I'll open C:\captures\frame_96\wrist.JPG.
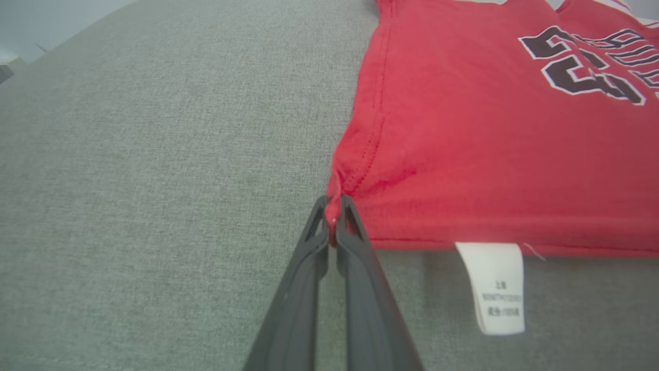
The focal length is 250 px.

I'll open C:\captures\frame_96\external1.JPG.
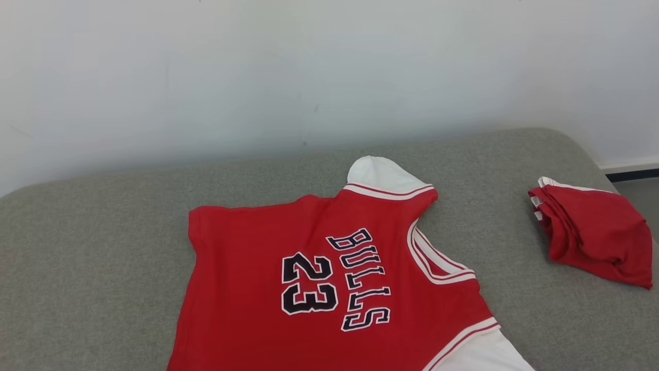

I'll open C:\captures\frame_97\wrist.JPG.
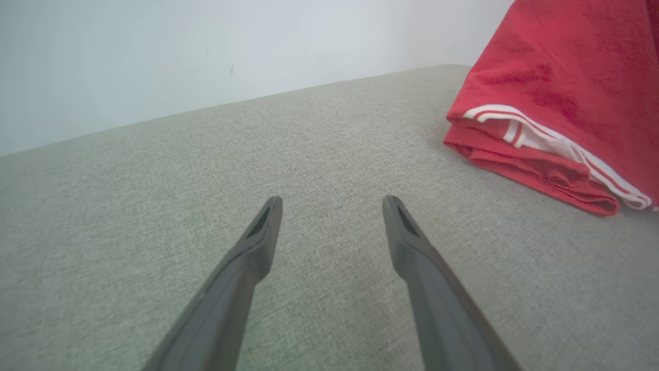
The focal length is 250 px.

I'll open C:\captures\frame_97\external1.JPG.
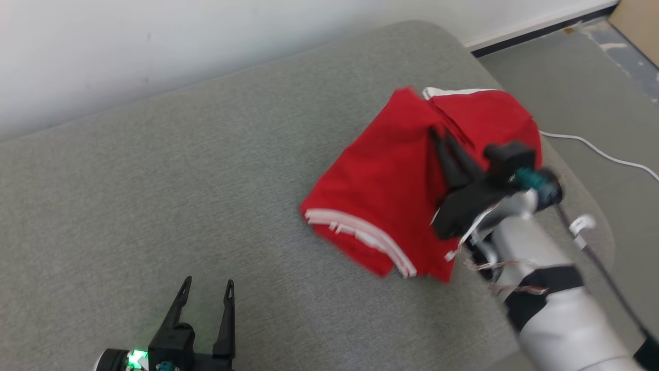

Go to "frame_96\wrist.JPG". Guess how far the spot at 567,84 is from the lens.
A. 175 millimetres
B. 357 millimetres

A.

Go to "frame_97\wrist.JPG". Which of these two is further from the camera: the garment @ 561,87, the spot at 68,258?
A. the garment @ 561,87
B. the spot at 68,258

A.

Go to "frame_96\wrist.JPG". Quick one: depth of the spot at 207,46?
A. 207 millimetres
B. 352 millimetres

A.

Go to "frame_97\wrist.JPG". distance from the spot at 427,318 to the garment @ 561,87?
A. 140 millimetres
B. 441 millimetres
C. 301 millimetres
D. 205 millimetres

D.

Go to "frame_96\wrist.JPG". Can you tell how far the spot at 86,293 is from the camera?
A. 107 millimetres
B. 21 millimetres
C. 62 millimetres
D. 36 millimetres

A.

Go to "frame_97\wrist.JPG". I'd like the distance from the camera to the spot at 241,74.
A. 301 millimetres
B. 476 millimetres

B.

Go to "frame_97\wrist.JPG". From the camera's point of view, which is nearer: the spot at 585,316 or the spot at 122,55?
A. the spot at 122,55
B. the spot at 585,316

B.

